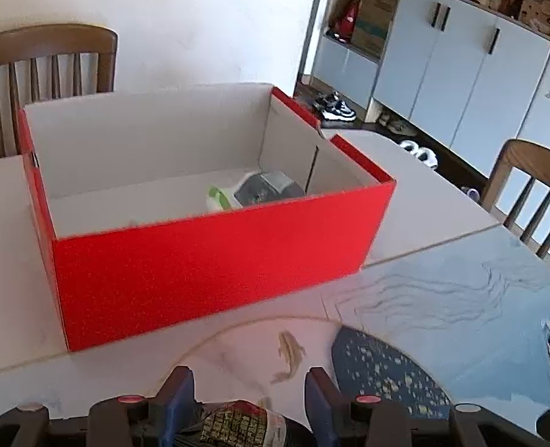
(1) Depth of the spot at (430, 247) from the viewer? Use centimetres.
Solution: 51 centimetres from the camera.
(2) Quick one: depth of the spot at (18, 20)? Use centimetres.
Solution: It's roughly 88 centimetres from the lens.
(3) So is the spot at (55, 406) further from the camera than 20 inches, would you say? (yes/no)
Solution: no
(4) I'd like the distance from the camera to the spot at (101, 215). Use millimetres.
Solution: That's 430 millimetres.
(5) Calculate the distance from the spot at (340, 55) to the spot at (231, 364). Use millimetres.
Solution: I'd say 2898 millimetres.
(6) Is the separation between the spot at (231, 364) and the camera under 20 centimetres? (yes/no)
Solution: no
